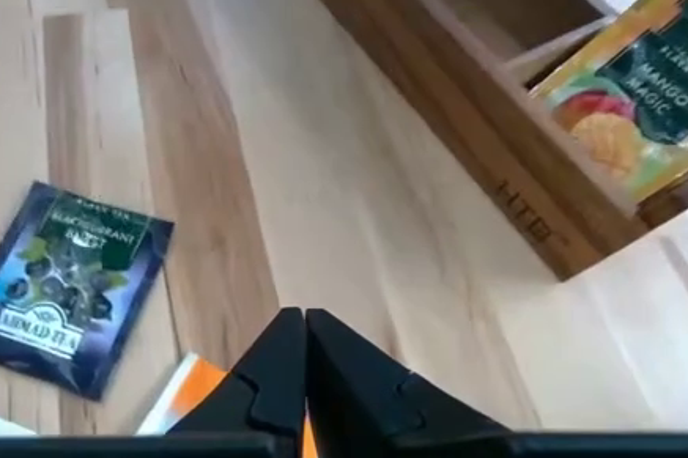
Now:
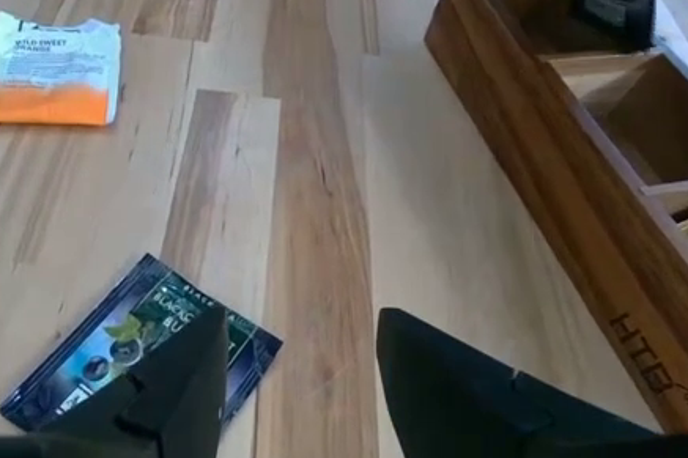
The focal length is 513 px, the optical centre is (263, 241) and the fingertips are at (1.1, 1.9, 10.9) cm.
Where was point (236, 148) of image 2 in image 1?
[95, 65]
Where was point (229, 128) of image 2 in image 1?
[83, 48]
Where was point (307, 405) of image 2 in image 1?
[207, 265]
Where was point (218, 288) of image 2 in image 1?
[107, 194]
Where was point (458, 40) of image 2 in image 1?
out of view
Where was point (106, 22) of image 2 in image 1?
out of view
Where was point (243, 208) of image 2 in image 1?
[114, 118]
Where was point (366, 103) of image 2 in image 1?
out of view
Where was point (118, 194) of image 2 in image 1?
out of view
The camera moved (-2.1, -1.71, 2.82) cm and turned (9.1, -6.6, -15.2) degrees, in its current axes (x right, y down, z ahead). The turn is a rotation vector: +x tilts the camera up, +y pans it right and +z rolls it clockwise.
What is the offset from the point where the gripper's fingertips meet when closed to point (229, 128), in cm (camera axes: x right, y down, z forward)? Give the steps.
Match in image 1: (83, 48)
Lens distortion: small
With the camera's turn undone = (83, 48) rotated by (-9.1, 6.6, 15.2) degrees = (195, 110)
Disparity in x = 195 - 229 = -34 px
Pixels from centre = 195 - 263 = -68 px
Depth = (focal length * move right - pixels from centre * move ahead) / disparity = (513 * (-2.1) - (-68) * 2.82) / (-34) = (-1077.3 - (-191.76)) / (-34) = -885.54 / (-34) = 26.0 cm
Right of the camera = (x - centre x) * depth / focal length = (229 - 263) * 26.0 / 513 = -1.7 cm
Down from the camera = (y - centre y) * depth / focal length = (128 - 241) * 26.0 / 513 = -5.7 cm
From the fingertips = (right, down, depth) - fingertips = (-1.7, -5.7, 26.0) - (1.1, 1.9, 10.9) = (-2.8, -7.6, 15.1) cm
Between the fingers? no
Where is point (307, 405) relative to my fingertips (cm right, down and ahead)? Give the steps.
Match in image 1: (207, 265)
Lens distortion: small
With the camera's turn undone = (207, 265) rotated by (-9.1, 6.6, 15.2) degrees = (250, 339)
Disparity in y = 339 - 405 = -66 px
Pixels from centre = 339 - 241 = 98 px
Depth = (focal length * move down - pixels from centre * move ahead) / disparity = (513 * (-1.71) - 98 * 2.82) / (-66) = (-877.23 - 276.36) / (-66) = -1153.59 / (-66) = 17.5 cm
Right of the camera = (x - centre x) * depth / focal length = (307 - 263) * 17.5 / 513 = 1.5 cm
Down from the camera = (y - centre y) * depth / focal length = (405 - 241) * 17.5 / 513 = 5.6 cm
From the fingertips = (right, down, depth) - fingertips = (1.5, 5.6, 17.5) - (1.1, 1.9, 10.9) = (0.4, 3.7, 6.6) cm
Between the fingers? no
